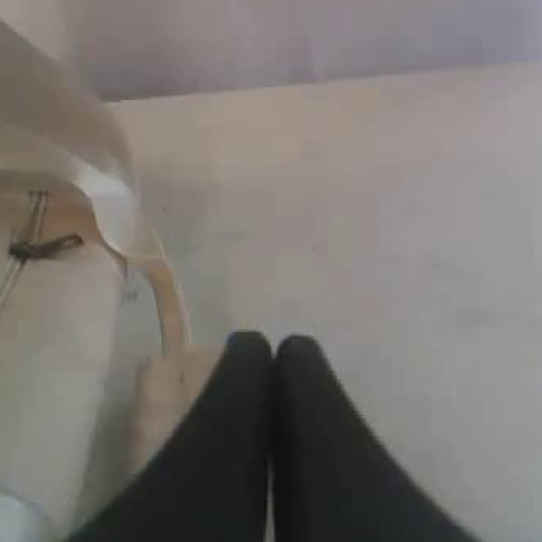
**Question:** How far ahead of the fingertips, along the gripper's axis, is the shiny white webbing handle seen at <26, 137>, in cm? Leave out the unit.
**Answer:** 27

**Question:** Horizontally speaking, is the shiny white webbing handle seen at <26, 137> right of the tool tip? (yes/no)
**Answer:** No.

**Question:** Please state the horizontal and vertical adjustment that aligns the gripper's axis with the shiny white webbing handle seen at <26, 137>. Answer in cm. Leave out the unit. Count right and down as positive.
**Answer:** (-12, 4)

